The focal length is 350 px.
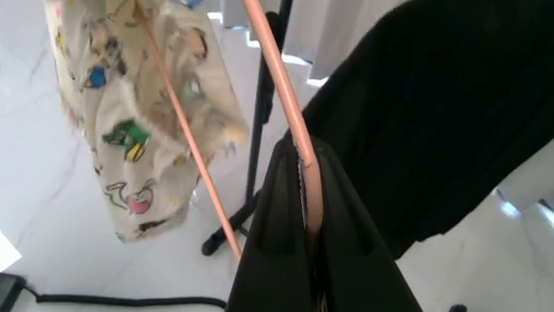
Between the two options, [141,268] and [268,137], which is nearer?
[141,268]

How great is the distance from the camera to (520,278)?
1168 millimetres

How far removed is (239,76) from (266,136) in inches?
13.63

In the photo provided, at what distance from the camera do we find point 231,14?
62.72 inches

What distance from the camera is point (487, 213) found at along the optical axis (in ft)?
4.198

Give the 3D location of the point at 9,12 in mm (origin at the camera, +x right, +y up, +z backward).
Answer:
(-1215, 652, -1522)

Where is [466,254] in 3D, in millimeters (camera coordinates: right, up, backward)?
(654, -340, -1192)

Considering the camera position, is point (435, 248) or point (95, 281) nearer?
point (95, 281)

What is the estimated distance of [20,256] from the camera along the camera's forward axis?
958mm

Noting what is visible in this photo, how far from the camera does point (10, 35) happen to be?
1.439 m

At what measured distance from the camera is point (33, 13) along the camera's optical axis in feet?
5.118

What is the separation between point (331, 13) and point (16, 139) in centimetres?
119.8

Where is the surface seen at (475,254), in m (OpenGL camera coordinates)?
(0.686, -0.341, -1.195)

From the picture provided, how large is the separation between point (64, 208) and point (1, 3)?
1158 millimetres

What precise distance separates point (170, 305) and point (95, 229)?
32.9cm

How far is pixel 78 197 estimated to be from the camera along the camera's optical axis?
109.0cm

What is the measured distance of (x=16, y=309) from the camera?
0.888 m

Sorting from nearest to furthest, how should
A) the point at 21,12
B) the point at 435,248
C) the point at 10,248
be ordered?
the point at 10,248 → the point at 435,248 → the point at 21,12

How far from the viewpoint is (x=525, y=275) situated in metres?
1.177

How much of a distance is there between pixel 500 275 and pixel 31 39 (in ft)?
6.736

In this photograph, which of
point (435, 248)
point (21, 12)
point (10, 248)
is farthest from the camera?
point (21, 12)

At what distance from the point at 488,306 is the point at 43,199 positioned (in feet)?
4.766
